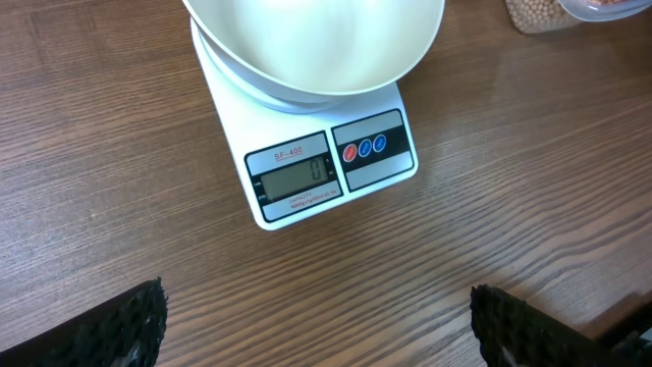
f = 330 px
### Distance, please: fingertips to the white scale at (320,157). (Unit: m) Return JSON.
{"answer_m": 0.178}

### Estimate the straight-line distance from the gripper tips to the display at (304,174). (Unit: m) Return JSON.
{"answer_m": 0.171}

